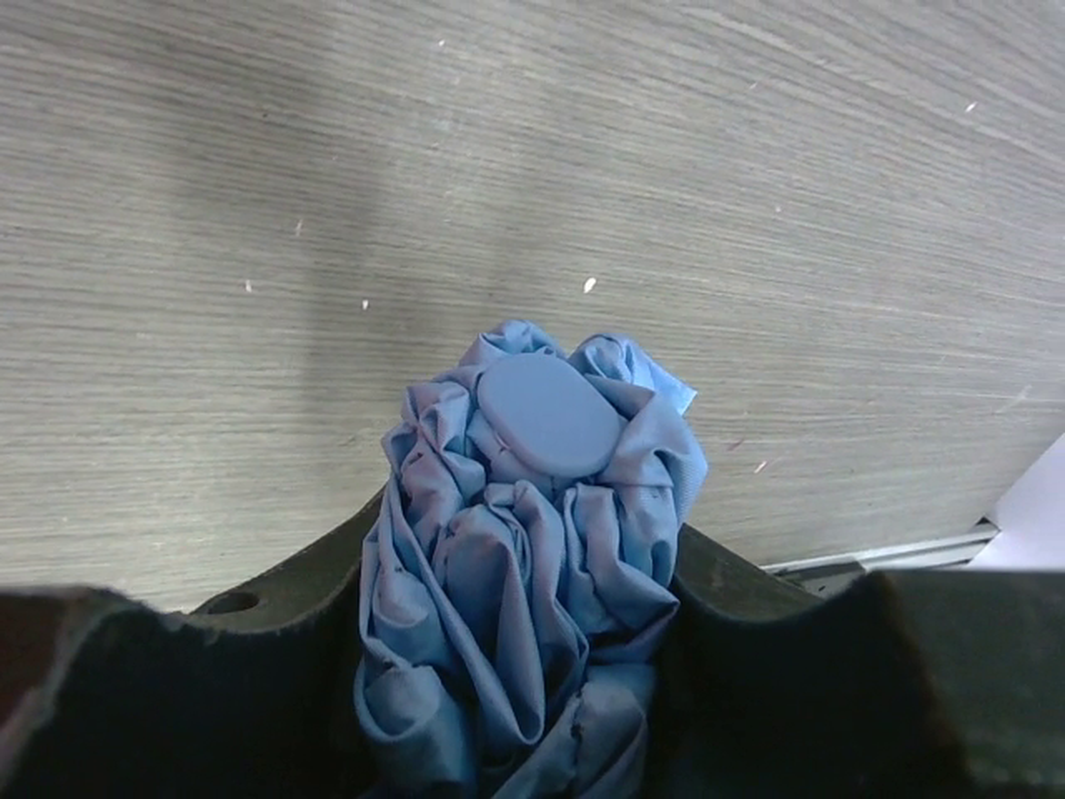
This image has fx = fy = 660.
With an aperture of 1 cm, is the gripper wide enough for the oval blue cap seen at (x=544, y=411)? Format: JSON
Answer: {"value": false}
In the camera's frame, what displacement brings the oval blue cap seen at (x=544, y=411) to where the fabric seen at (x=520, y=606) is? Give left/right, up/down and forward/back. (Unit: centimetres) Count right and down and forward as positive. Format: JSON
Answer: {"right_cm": -0.3, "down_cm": 2.3, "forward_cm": -1.3}
